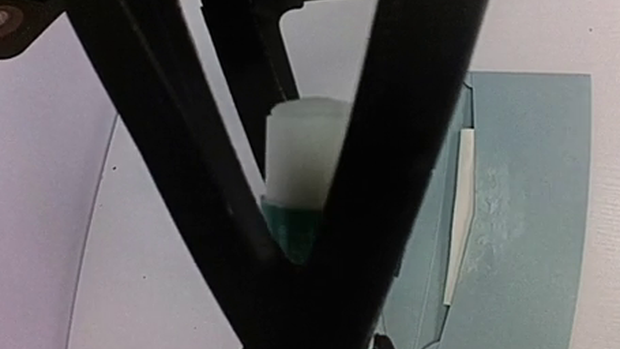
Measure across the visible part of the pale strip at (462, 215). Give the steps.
Actual size ≈ 11.8 cm
Endpoints: (455, 285), (471, 127)
Size in pixels = √((471 - 455)² + (285 - 127)²) = 159 px
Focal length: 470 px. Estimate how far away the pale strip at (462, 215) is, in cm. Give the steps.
Depth = focal length · actual size / size in pixels = 470 · 11.8 / 159 = 34.9 cm
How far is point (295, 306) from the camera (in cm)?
6.4
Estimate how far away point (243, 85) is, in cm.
9.3
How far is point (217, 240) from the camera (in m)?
0.06
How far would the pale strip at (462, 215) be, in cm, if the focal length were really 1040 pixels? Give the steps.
Depth = focal length · actual size / size in pixels = 1040 · 11.8 / 159 = 77.2 cm
